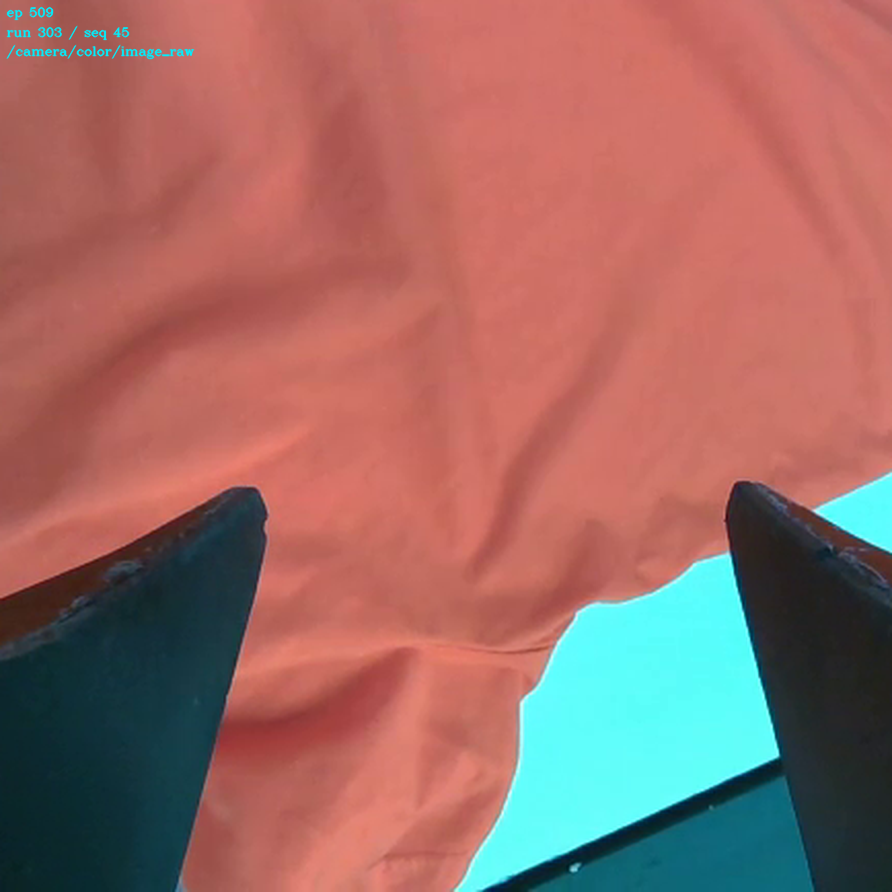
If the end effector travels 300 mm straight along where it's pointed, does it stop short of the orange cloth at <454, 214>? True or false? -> False
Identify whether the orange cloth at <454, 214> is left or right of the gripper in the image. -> Left
